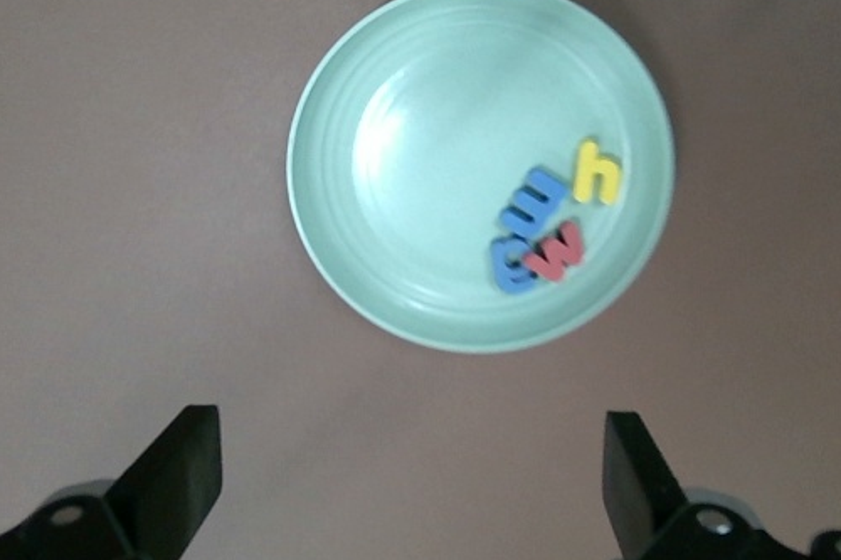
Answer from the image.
### Is the green plate at pixel <468, 84>'s width under 13 cm?
no

